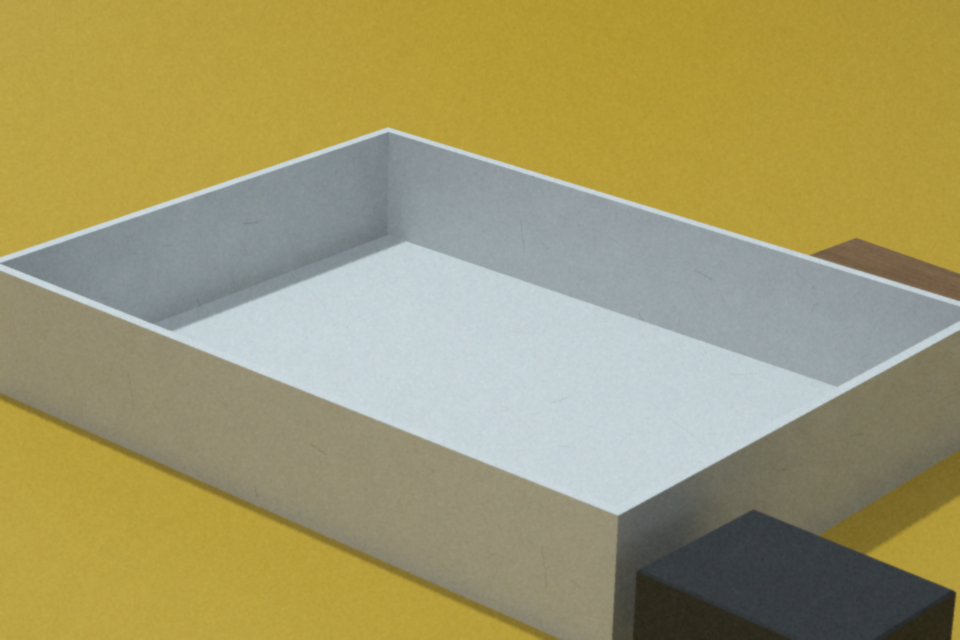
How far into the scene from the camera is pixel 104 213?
1080 millimetres

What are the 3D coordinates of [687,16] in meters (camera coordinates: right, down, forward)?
(0.111, -0.162, 1.376)

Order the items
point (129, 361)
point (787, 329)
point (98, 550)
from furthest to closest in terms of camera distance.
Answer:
point (787, 329) > point (129, 361) > point (98, 550)

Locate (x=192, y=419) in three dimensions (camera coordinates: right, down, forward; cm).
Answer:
(-9.4, 3.3, 84.4)

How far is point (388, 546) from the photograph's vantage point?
79.9 cm

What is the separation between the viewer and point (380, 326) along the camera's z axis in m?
0.967

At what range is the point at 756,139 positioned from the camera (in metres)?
1.190

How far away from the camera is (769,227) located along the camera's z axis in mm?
1084

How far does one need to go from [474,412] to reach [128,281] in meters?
0.144

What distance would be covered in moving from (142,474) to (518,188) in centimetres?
21.9

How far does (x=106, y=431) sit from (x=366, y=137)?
20.7 centimetres

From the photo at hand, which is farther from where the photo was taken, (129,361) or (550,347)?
(550,347)

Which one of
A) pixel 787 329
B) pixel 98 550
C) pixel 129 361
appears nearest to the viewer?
pixel 98 550

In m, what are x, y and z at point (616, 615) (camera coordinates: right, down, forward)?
(0.039, 0.085, 0.745)

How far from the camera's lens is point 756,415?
0.902m

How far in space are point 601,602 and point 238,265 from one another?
29.6cm

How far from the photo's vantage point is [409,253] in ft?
3.403

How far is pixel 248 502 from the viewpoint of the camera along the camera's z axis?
0.837m

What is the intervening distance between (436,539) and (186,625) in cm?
8.0

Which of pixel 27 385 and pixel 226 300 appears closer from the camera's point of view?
pixel 27 385

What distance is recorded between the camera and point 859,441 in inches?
32.66

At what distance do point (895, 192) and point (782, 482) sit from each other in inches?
14.05

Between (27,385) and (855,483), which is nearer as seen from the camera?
(855,483)
